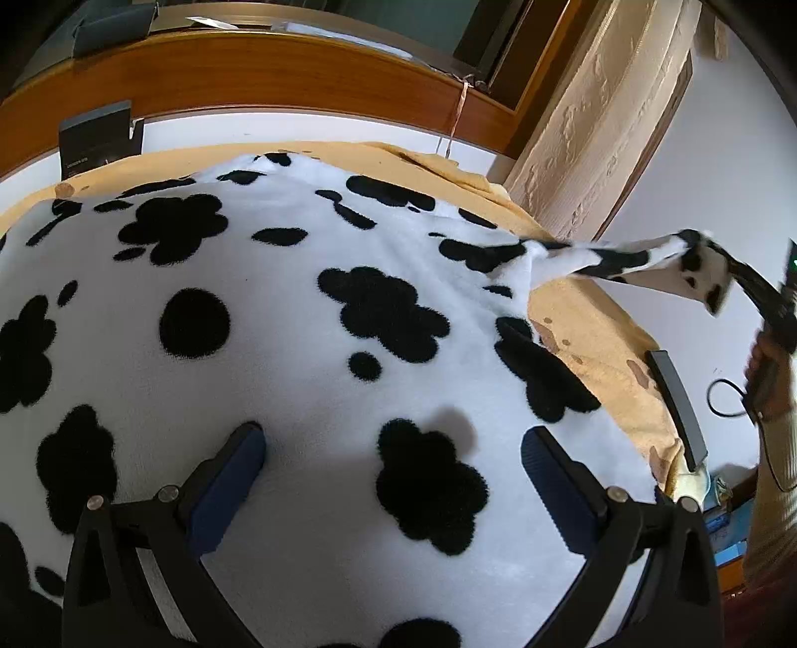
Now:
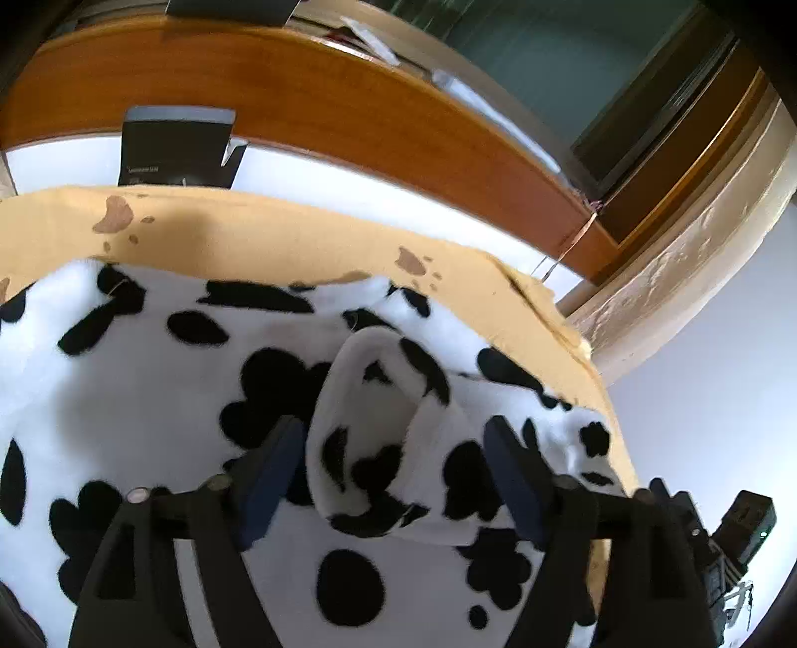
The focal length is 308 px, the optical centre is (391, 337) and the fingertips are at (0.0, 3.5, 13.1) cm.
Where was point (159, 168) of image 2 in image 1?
[87, 158]
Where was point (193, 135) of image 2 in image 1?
[105, 126]
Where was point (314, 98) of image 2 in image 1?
[182, 71]
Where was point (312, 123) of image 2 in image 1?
[186, 88]
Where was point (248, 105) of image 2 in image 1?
[139, 93]
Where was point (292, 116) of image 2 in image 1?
[171, 89]
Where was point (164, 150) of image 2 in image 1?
[88, 143]
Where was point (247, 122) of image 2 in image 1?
[141, 105]
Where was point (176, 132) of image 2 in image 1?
[95, 126]
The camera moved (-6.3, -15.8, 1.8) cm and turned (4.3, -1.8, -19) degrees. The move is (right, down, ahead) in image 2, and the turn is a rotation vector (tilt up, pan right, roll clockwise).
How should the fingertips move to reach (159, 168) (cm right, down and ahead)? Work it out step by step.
Same point in image 1: (87, 158)
Lens distortion: too large to triangulate
Depth by eye ≈ 17.2 cm
Right of the camera ≈ -19.5 cm
Down from the camera ≈ -14.2 cm
Offset = (right, down, depth) - fingertips = (-19.5, -14.2, 17.2) - (0.0, 3.5, 13.1) = (-19.5, -17.7, 4.1) cm
Between the fingers? no
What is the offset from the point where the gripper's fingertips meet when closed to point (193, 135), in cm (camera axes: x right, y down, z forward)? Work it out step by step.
Same point in image 1: (105, 126)
Lens distortion: too large to triangulate
Depth by eye ≈ 16.4 cm
Right of the camera ≈ -15.6 cm
Down from the camera ≈ -15.9 cm
Offset = (right, down, depth) - fingertips = (-15.6, -15.9, 16.4) - (0.0, 3.5, 13.1) = (-15.6, -19.4, 3.3) cm
Between the fingers? no
